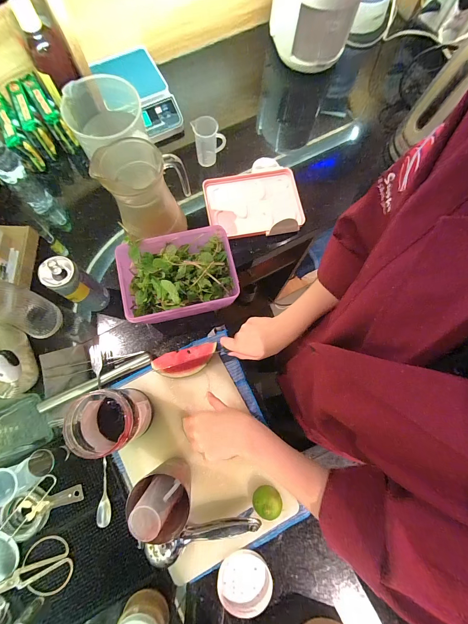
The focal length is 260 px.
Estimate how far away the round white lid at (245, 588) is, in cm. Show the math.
Endpoints: (246, 549), (246, 619)
Real size ≈ 12.1 cm
Size in pixels = 619 - 549 = 70 px
Distance = focal length × real size / size in pixels = 260 × 12.1 / 70 = 44.9 cm
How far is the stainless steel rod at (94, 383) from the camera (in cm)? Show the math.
Endpoints: (38, 411), (150, 356)
Real size ≈ 24.1 cm
Size in pixels = √((150 - 38)² + (411 - 356)²) = 125 px
Distance = focal length × real size / size in pixels = 260 × 24.1 / 125 = 50.1 cm
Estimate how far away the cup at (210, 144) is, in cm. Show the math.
Endpoints: (201, 116), (211, 166)
Real size ≈ 11.6 cm
Size in pixels = √((211 - 201)² + (166 - 116)²) = 51 px
Distance = focal length × real size / size in pixels = 260 × 11.6 / 51 = 59.1 cm
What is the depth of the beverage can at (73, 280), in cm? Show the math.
Endpoints: (41, 263), (106, 307)
Real size ≈ 14.4 cm
Size in pixels = √((106 - 41)² + (307 - 263)²) = 78 px
Distance = focal length × real size / size in pixels = 260 × 14.4 / 78 = 48.0 cm
